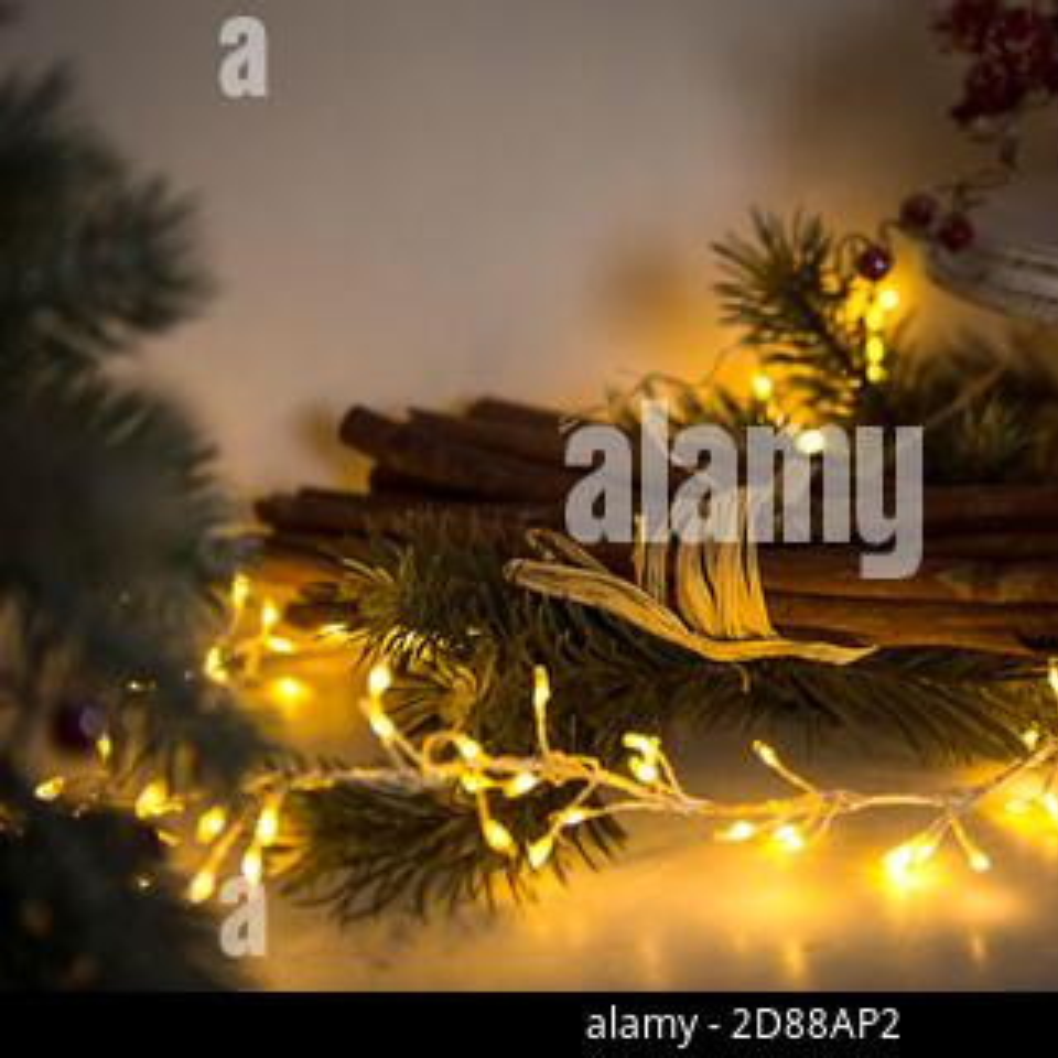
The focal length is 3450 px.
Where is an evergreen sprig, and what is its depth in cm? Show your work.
Location: (801, 315)
Opposite edges: (755, 213), (854, 418)
Size in the image = sqrt((854 - 755)**2 + (418 - 213)**2) = 228 px
Actual size ~ 6.9 cm
Distance from the camera = focal length * actual size / size in the image = 3450 * 6.9 / 228 = 104.4 cm
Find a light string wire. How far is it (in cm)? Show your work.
Location: (639, 791)
Opposite edges: (256, 791), (1056, 798)
Size in the image = sqrt((1056 - 256)**2 + (798 - 791)**2) = 800 px
Actual size ~ 19.1 cm
Distance from the camera = focal length * actual size / size in the image = 3450 * 19.1 / 800 = 82.4 cm
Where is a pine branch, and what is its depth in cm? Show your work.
Location: (421, 848)
Opposite edges: (276, 851), (616, 848)
Size in the image = sqrt((616 - 276)**2 + (851 - 848)**2) = 340 px
Actual size ~ 8.0 cm
Distance from the camera = focal length * actual size / size in the image = 3450 * 8.0 / 340 = 81.2 cm
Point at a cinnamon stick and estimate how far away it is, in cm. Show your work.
Location: (451, 461)
Opposite edges: (342, 428), (567, 494)
Size in the image = sqrt((567 - 342)**2 + (494 - 428)**2) = 234 px
Actual size ~ 6.7 cm
Distance from the camera = focal length * actual size / size in the image = 3450 * 6.7 / 234 = 98.8 cm
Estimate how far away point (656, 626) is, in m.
0.85
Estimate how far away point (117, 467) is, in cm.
63.4
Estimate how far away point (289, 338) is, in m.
1.02
